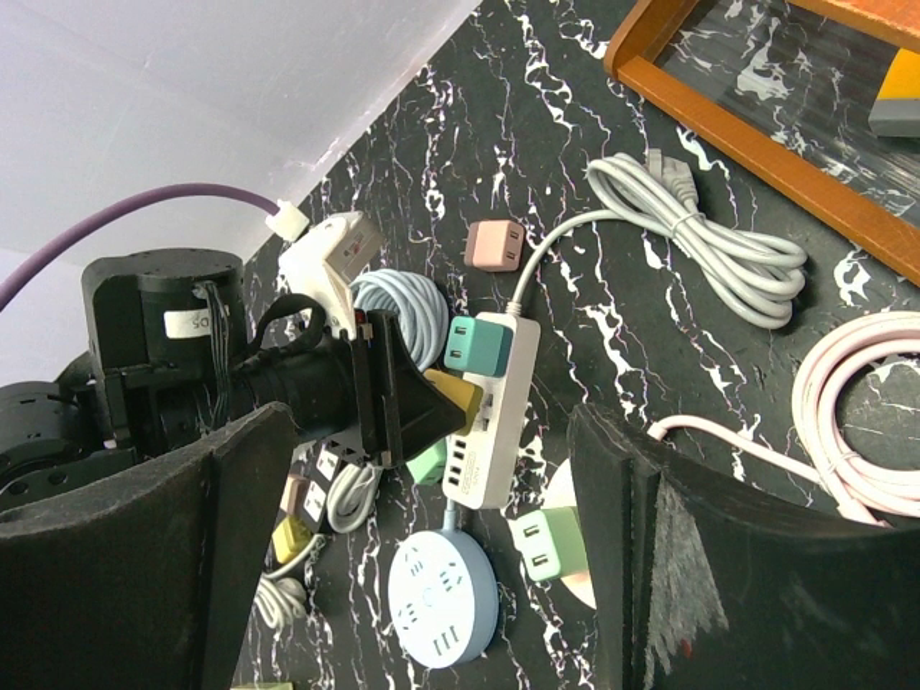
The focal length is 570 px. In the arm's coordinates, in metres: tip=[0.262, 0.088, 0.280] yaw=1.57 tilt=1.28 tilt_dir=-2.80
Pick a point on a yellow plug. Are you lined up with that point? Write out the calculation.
Yellow plug: pixel (465, 394)
Going straight down, the gripper lands at: (773, 453)
Error right in the picture ≈ -0.184 m
Error up in the picture ≈ 0.050 m
Picture right, in the arm's axes = (cos(yaw), sin(yaw)) = (cos(1.57), sin(1.57)) = (0.001, 1.000)
Picture up, in the arm's axes = (-sin(yaw), cos(yaw)) = (-1.000, 0.001)
Move = error right × picture right + error up × picture up = -0.184 × (0.001, 1.000) + 0.050 × (-1.000, 0.001) = (-0.050, -0.184) m
Target = tip + move = (0.262, 0.088) + (-0.050, -0.184) = (0.212, -0.096) m
Distance to move = √((-0.050)² + (-0.184)²) = 0.191 m
Lined up (within 0.02 m)? 0.191 ≥ 0.02, so no
